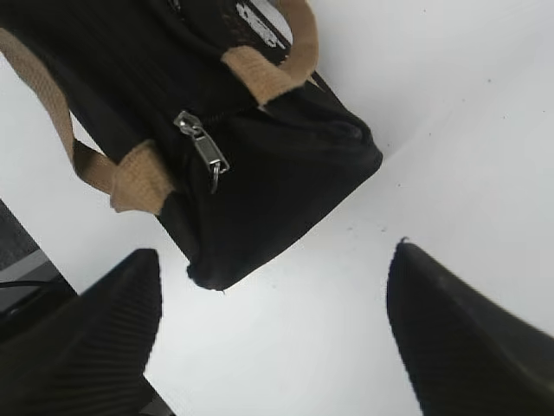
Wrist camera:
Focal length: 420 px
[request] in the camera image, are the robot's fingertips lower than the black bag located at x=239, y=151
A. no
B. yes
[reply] B
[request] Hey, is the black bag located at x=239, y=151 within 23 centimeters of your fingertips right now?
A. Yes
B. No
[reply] A
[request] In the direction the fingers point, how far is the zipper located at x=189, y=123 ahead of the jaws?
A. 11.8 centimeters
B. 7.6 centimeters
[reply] A
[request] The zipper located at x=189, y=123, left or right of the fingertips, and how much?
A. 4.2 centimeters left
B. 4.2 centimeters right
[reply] A
